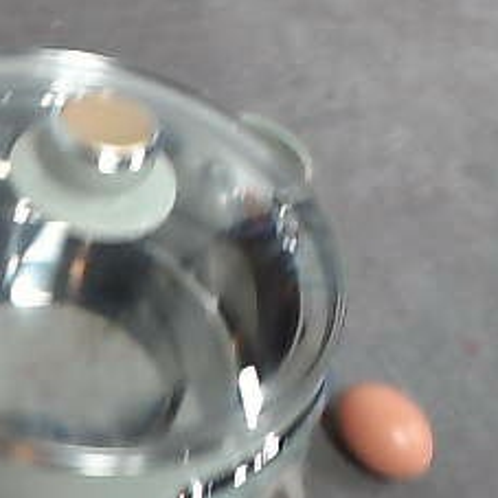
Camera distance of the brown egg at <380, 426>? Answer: 54 cm
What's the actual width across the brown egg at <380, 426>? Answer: 6 cm
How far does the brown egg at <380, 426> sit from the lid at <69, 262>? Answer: 19 cm
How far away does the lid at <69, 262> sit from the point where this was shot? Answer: 53 cm
